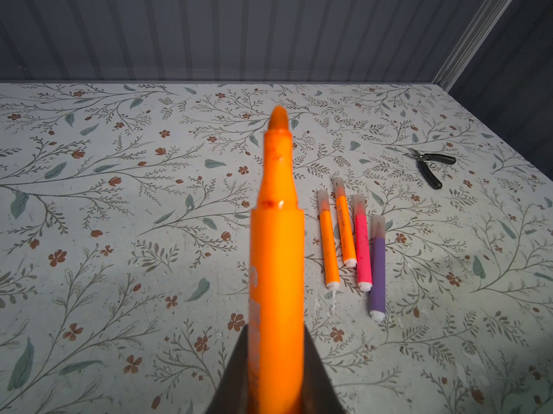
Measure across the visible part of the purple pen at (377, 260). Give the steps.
Real span ~ 13.1 cm
Opposite edges: (377, 215), (377, 321)
Apparent span = 321 - 215 = 106 px
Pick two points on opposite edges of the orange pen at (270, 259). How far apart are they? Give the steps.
Real span ~ 1.4 cm
Opposite edges: (250, 259), (303, 260)
Apparent span = sqrt((303 - 250)**2 + (260 - 259)**2) = 53 px
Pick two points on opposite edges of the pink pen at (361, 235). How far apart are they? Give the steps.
Real span ~ 13.0 cm
Opposite edges: (359, 195), (365, 292)
Apparent span = sqrt((365 - 359)**2 + (292 - 195)**2) = 97 px
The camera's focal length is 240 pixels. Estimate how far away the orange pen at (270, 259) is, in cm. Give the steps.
Depth = focal length * real span / apparent span = 240 * 1.4 / 53 = 6.3 cm
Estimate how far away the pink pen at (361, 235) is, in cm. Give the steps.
Depth = focal length * real span / apparent span = 240 * 13.0 / 97 = 32.2 cm
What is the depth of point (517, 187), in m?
0.444
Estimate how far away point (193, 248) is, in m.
0.280
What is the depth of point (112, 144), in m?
0.356
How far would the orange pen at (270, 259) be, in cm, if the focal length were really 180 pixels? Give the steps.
Depth = focal length * real span / apparent span = 180 * 1.4 / 53 = 4.8 cm
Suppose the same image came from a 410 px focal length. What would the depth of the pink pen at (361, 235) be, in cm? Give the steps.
Depth = focal length * real span / apparent span = 410 * 13.0 / 97 = 54.9 cm
